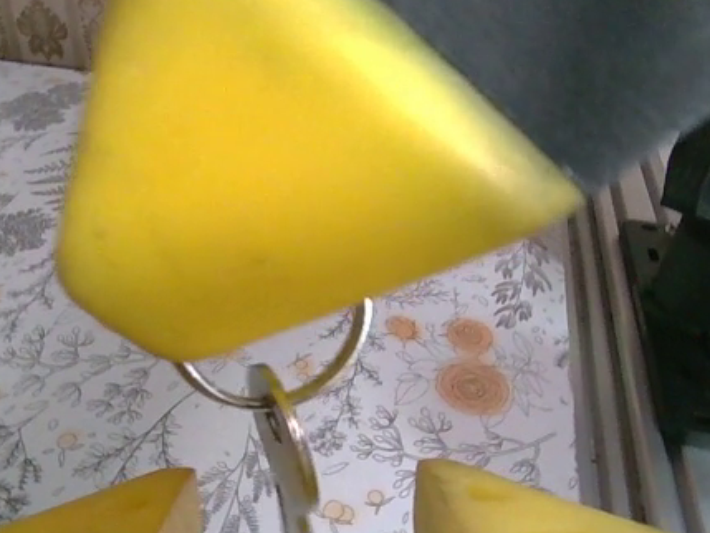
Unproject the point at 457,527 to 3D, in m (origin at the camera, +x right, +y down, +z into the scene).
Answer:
(0.011, 0.029, 0.073)

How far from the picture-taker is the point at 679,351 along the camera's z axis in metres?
0.37

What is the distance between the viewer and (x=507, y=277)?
17.10 inches

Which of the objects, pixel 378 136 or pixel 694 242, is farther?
pixel 694 242

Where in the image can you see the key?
(290, 467)

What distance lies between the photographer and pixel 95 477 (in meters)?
0.29

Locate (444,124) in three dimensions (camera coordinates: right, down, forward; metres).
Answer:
(0.005, -0.009, 0.040)

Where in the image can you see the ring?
(273,374)

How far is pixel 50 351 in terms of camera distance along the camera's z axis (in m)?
0.35

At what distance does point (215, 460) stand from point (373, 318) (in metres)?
0.13

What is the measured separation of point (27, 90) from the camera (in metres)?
0.63

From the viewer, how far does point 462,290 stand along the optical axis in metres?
0.42

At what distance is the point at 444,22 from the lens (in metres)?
0.04

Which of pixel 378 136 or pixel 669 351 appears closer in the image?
pixel 378 136

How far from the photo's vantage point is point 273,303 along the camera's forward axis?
0.05 meters

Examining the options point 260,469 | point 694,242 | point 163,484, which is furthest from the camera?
point 694,242

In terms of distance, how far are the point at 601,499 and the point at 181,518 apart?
0.888 ft

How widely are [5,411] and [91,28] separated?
0.55 metres

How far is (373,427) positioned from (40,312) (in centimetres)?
21.0
